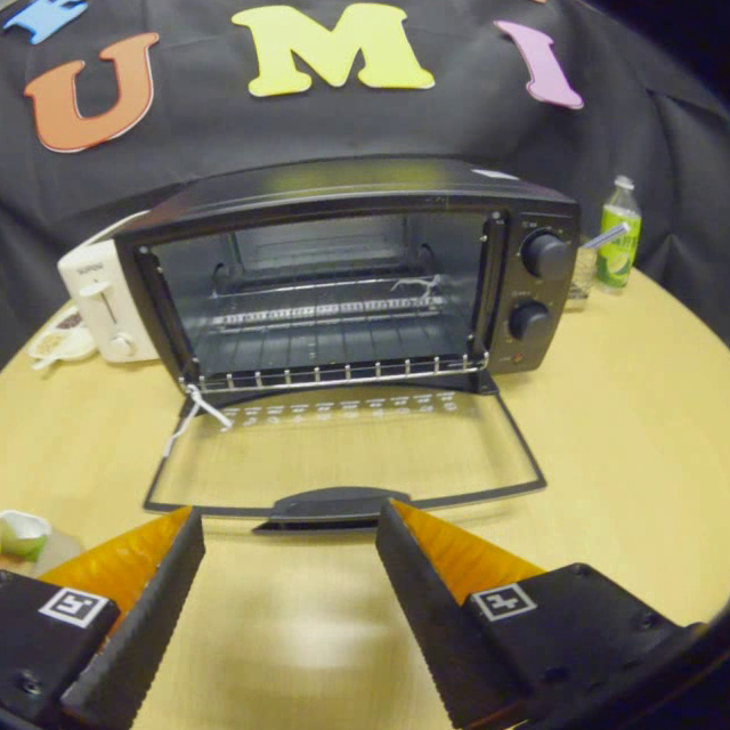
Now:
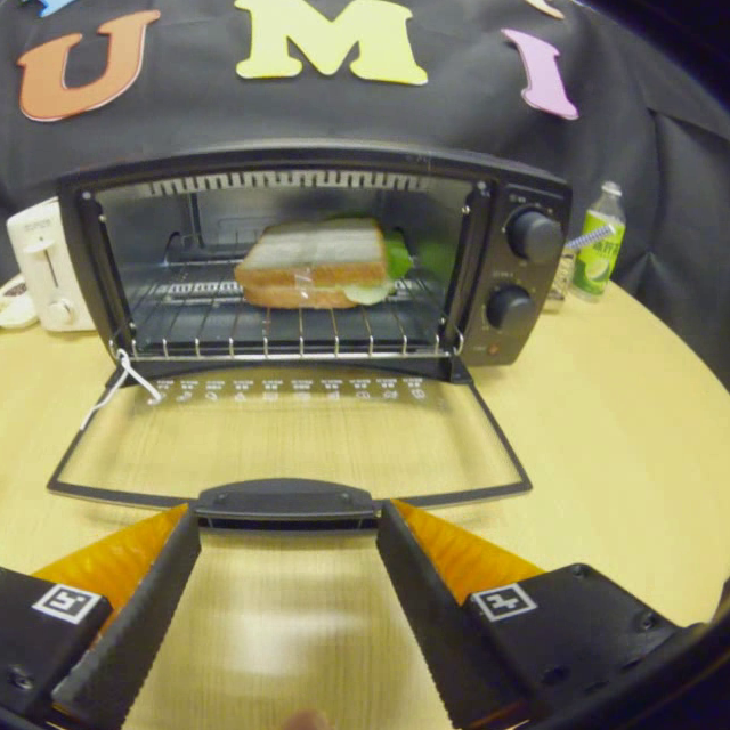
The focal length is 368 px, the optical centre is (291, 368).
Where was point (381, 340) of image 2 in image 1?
[416, 358]
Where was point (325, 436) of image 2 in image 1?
[375, 447]
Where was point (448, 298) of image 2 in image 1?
[474, 317]
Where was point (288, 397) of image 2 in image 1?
[338, 416]
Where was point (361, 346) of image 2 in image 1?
[398, 365]
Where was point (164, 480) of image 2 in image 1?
[237, 495]
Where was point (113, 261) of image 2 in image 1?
[173, 305]
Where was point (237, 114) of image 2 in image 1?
[257, 133]
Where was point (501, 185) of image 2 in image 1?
[513, 213]
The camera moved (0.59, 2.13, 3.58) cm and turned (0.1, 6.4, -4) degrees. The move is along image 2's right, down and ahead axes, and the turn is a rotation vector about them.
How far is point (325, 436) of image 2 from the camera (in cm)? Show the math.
Match in image 1: (375, 447)
Lens distortion: too large to triangulate
Depth ≈ 23.9 cm
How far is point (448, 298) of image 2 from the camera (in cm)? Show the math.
Match in image 1: (474, 317)
Lens distortion: too large to triangulate
Depth ≈ 23.0 cm
